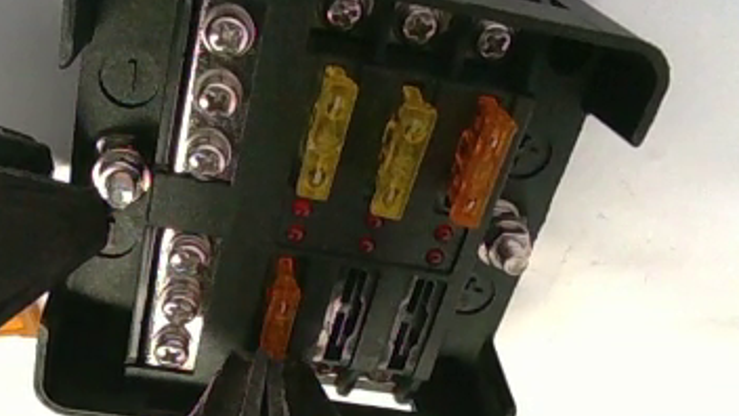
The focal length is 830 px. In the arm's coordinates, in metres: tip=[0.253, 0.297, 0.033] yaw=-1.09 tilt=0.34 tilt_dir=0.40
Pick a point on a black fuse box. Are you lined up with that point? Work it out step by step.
Black fuse box: at (328, 131)
Going straight down, the gripper lands at: (250, 284)
Error right in the picture ~ 0.014 m
Error up in the picture ~ 0.044 m
Picture right, in the arm's axes = (cos(yaw), sin(yaw)) = (cos(-1.09), sin(-1.09)) = (0.462, -0.887)
Picture up, in the arm's axes = (-sin(yaw), cos(yaw)) = (0.887, 0.462)
Move = error right * picture right + error up * picture up = 0.014 * (0.462, -0.887) + 0.044 * (0.887, 0.462) = (0.045, 0.008) m
Goal = tip + move = (0.253, 0.297) + (0.045, 0.008) = (0.298, 0.305) m
Length of the move = sqrt(0.045**2 + 0.008**2) = 0.046 m
Lined up (within 0.02 m)? 0.046 >= 0.02, so no
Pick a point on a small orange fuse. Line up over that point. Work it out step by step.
Small orange fuse: at (282, 299)
Going straight down, the gripper lands at: (250, 284)
Error right in the picture ~ 0.007 m
Error up in the picture ~ 0.015 m
Picture right, in the arm's axes = (cos(yaw), sin(yaw)) = (cos(-1.09), sin(-1.09)) = (0.462, -0.887)
Picture up, in the arm's axes = (-sin(yaw), cos(yaw)) = (0.887, 0.462)
Move = error right * picture right + error up * picture up = 0.007 * (0.462, -0.887) + 0.015 * (0.887, 0.462) = (0.017, 0.001) m
Goal = tip + move = (0.253, 0.297) + (0.017, 0.001) = (0.270, 0.298) m
Length of the move = sqrt(0.017**2 + 0.001**2) = 0.017 m
Lined up before the move (within 0.02 m)? 0.017 < 0.02, so yes
